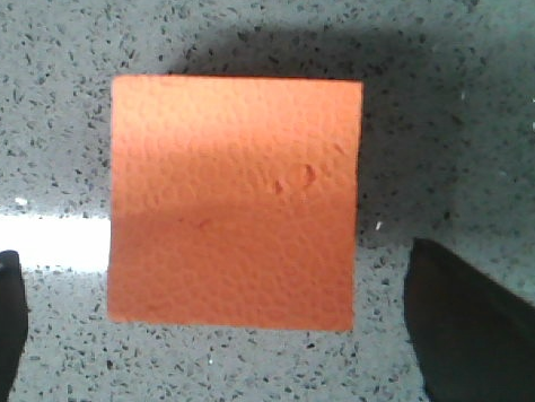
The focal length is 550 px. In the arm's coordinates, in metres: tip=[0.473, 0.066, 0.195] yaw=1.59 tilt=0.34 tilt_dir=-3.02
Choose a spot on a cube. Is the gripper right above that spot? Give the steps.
Cube: at (236, 200)
Where the gripper would land: (230, 267)
Gap right in the image ≈ 0.002 m
Gap up in the image ≈ 0.016 m
Image right, in the arm's axes = (cos(yaw), sin(yaw)) = (cos(1.59), sin(1.59)) = (-0.019, 1.000)
Image up, in the arm's axes = (-sin(yaw), cos(yaw)) = (-1.000, -0.019)
Move = gap right · image right + gap up · image up = 0.002 · (-0.019, 1.000) + 0.016 · (-1.000, -0.019) = (-0.016, 0.002) m
Goal = tip + move = (0.473, 0.066) + (-0.016, 0.002) = (0.457, 0.068) m
Distance to move = √((-0.016)² + 0.002²) = 0.016 m
Lined up (within 0.02 m)? 0.016 < 0.02, so yes
